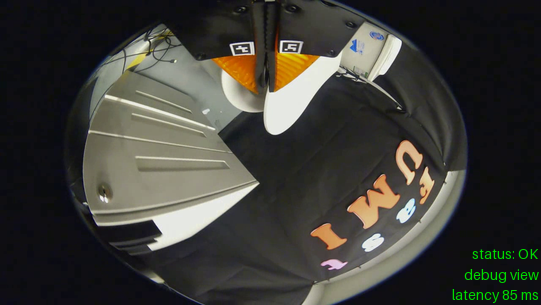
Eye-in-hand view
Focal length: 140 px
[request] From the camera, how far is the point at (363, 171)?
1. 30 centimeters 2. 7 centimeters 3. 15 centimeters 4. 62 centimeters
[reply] 4.
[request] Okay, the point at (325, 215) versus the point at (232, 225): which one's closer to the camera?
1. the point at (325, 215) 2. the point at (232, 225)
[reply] 1.
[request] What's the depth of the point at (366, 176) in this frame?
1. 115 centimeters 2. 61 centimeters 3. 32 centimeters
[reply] 2.
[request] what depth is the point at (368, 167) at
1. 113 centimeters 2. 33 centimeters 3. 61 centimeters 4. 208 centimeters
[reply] 3.
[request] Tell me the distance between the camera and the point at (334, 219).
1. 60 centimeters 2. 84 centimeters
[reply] 1.
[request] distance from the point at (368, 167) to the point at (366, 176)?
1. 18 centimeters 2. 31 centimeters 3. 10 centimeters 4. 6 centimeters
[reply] 4.
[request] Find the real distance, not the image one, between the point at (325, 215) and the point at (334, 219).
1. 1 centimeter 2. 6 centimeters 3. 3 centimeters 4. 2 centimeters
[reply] 2.
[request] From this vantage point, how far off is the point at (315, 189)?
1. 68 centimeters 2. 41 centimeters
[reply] 1.
